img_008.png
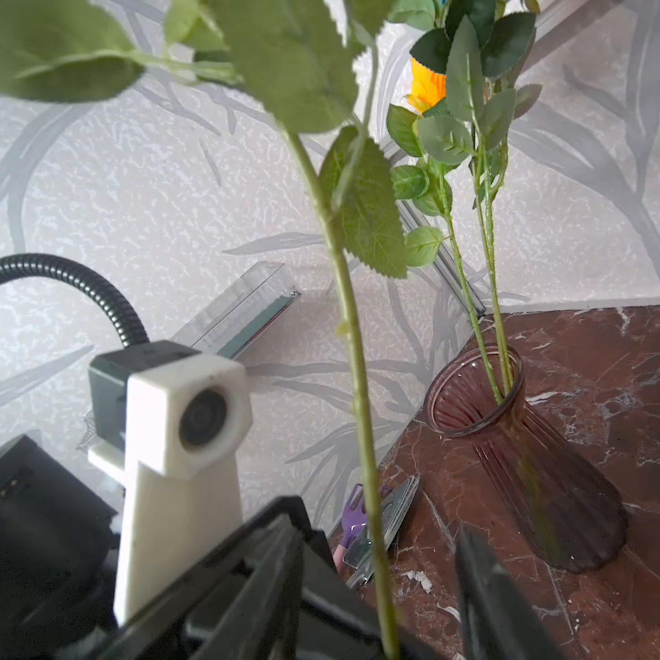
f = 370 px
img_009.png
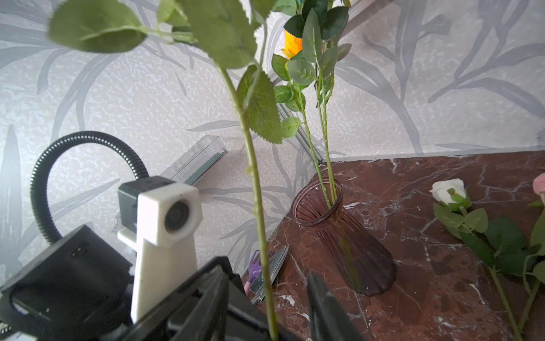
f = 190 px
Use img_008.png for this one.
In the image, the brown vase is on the right.
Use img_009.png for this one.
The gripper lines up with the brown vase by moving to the right.
